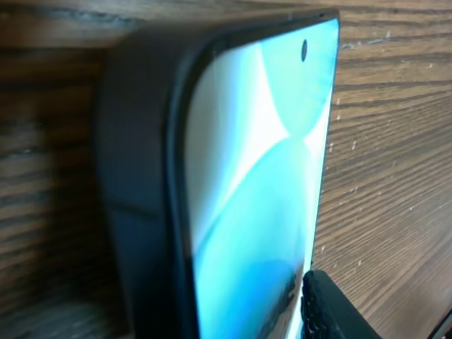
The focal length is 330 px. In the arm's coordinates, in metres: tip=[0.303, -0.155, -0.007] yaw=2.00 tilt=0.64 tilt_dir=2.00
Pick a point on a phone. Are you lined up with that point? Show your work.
Phone: pixel (215, 100)
Going straight down, the gripper lands at: (242, 289)
Error right in the image ≈ -0.012 m
Error up in the image ≈ 0.057 m
Image right, in the arm's axes = (cos(yaw), sin(yaw)) = (cos(2.00), sin(2.00)) = (-0.416, 0.909)
Image up, in the arm's axes = (-sin(yaw), cos(yaw)) = (-0.909, -0.416)
Move = error right * image right + error up * image up = -0.012 * (-0.416, 0.909) + 0.057 * (-0.909, -0.416) = (-0.047, -0.035) m
New position = tip + move = (0.303, -0.155) + (-0.047, -0.035) = (0.256, -0.190) m
Length of the move = sqrt((-0.047)^2 + (-0.035)^2) = 0.059 m
Lined up (within 0.02 m)? 0.059 >= 0.02, so no
